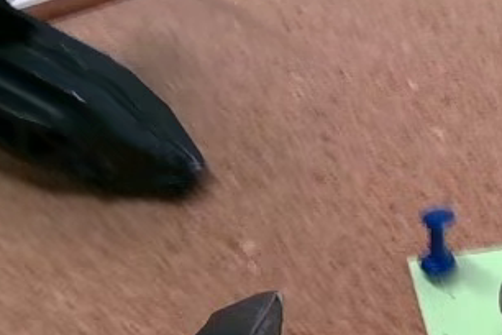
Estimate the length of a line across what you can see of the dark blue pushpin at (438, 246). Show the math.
Real size ~ 1.4 cm
Edge pixels: (438, 209), (438, 276)
Apparent size = 276 - 209 = 67 px
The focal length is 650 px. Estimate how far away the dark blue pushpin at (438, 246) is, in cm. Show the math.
Distance = focal length * real size / apparent size = 650 * 1.4 / 67 = 13.6 cm
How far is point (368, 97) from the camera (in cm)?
18.6
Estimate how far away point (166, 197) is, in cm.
15.9
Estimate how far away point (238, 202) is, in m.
0.156
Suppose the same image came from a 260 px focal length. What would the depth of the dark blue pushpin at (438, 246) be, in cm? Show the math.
Distance = focal length * real size / apparent size = 260 * 1.4 / 67 = 5.4 cm
